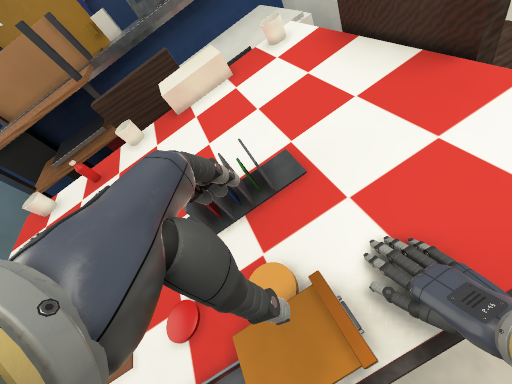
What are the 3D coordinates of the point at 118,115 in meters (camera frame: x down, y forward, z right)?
(-0.425, 1.303, -0.764)

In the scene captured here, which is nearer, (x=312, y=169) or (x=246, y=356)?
(x=246, y=356)

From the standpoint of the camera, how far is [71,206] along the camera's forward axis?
1.072 m

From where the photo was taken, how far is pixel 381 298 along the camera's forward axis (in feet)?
1.187

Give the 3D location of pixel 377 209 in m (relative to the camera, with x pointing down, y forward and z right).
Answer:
(0.033, 0.441, 0.229)

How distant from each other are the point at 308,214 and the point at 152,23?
6.098ft

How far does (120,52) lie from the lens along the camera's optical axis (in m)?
1.710

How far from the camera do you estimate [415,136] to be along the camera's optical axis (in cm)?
49.2

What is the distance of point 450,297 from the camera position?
0.270 metres

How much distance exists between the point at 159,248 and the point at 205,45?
2324mm

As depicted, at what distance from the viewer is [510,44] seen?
85.8 cm

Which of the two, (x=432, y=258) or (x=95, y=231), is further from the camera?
(x=432, y=258)

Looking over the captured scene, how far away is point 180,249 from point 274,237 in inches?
16.81

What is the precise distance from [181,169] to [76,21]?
13.988ft

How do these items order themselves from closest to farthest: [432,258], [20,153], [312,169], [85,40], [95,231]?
[95,231], [432,258], [312,169], [20,153], [85,40]

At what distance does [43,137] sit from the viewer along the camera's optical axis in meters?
1.965

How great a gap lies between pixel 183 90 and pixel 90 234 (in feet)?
3.678

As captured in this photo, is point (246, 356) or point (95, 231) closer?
point (95, 231)

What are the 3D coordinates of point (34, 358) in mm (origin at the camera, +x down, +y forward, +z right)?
(34, 48, -45)

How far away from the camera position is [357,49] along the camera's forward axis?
2.495 ft

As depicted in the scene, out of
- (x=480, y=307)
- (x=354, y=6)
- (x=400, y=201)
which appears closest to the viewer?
(x=480, y=307)

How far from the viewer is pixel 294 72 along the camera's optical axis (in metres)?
0.856

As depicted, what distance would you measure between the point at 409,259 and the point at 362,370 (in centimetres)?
16.8
